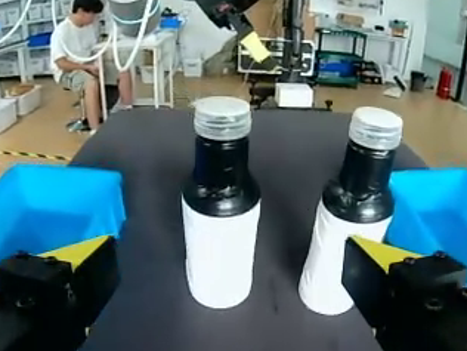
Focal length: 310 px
Query: Judging by the image, how wide do you think the grey bottle cap at pixel <223, 117> is? Answer in inches. Number only.
Result: 1.4
Query: I want to know how far the grey bottle cap at pixel <223, 117> is from the camera. Answer in inches. Number only.
Result: 8.0
